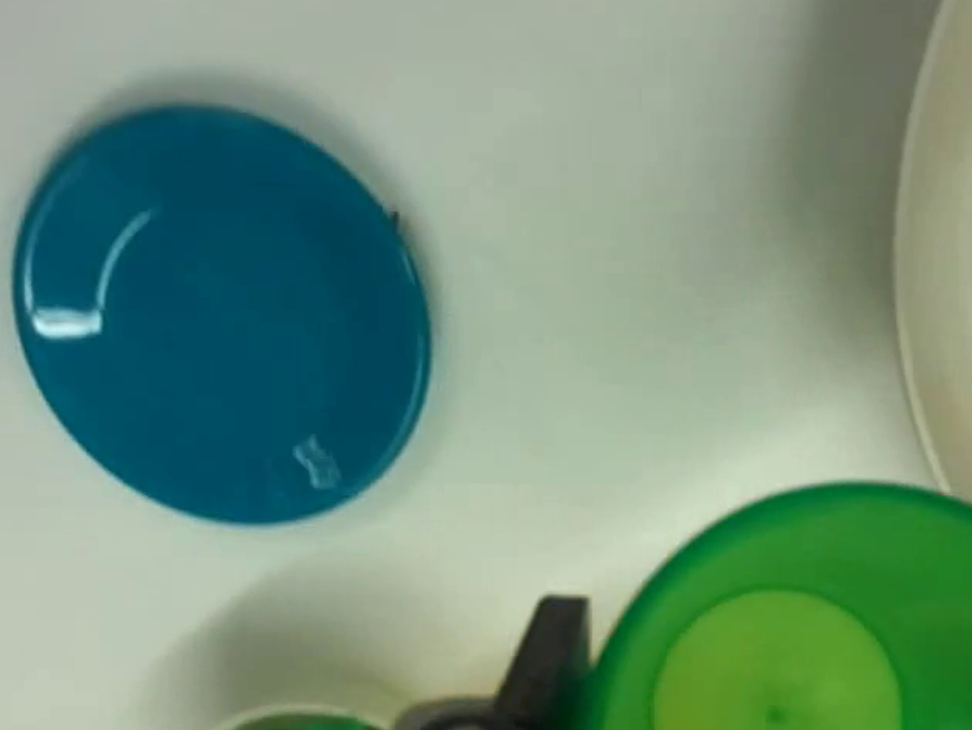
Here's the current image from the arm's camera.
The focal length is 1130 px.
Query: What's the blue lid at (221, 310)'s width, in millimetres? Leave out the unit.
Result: 99
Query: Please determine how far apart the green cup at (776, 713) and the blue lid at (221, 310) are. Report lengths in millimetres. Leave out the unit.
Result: 171
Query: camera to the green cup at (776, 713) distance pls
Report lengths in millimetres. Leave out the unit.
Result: 157
